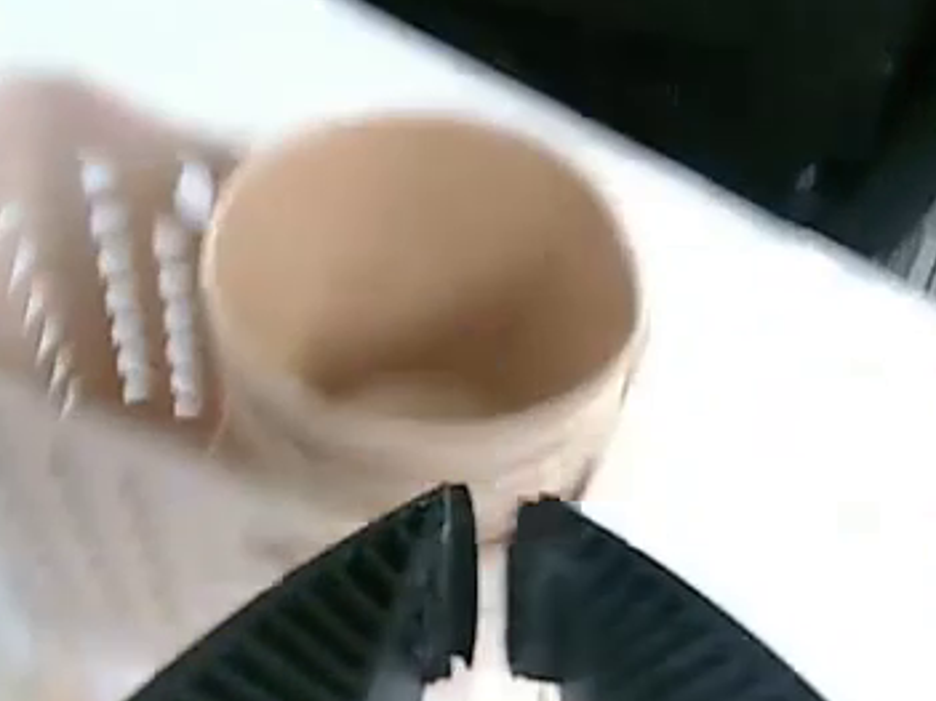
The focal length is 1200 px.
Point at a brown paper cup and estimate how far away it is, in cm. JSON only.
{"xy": [422, 291], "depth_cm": 24.8}
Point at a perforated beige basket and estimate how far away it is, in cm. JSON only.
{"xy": [20, 278], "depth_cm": 27.4}
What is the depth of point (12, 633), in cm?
34.3
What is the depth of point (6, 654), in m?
0.340
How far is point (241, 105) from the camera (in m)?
0.447
